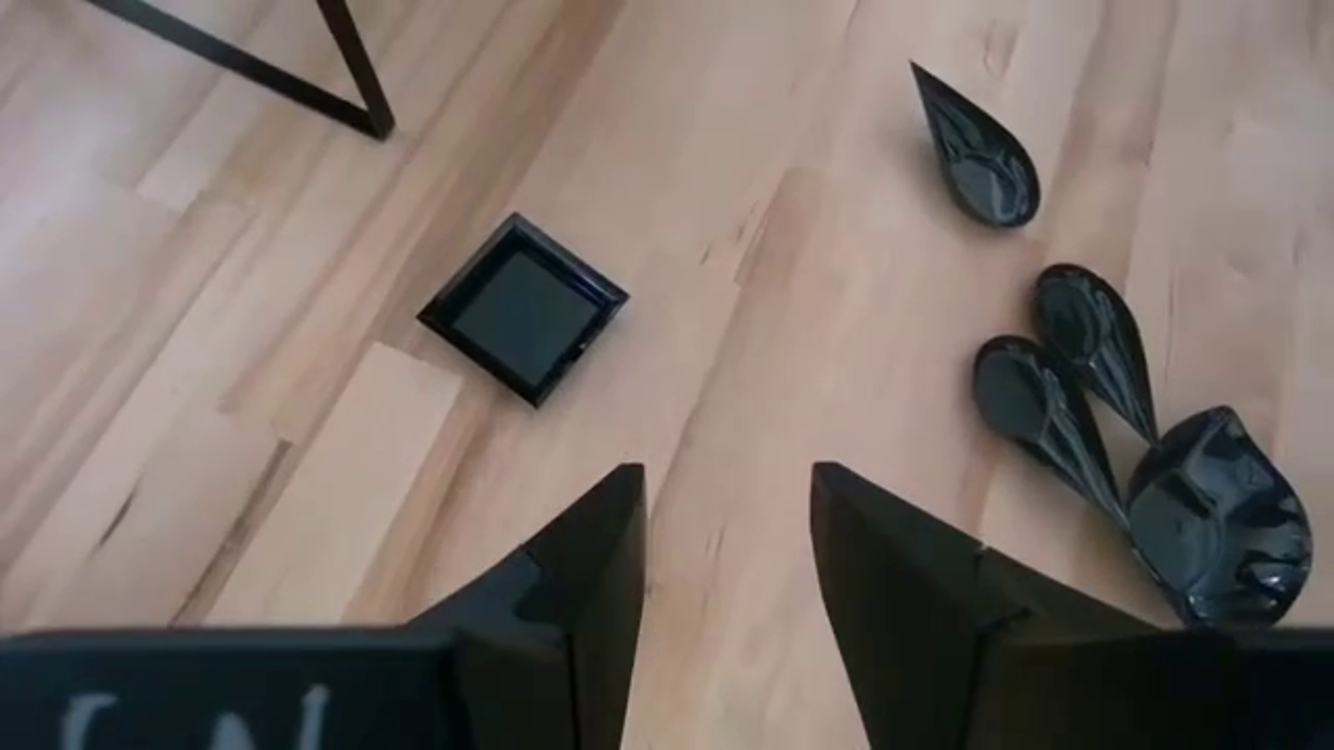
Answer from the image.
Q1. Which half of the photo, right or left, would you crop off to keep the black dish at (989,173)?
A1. Left

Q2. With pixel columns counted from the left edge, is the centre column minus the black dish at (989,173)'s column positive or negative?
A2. Negative

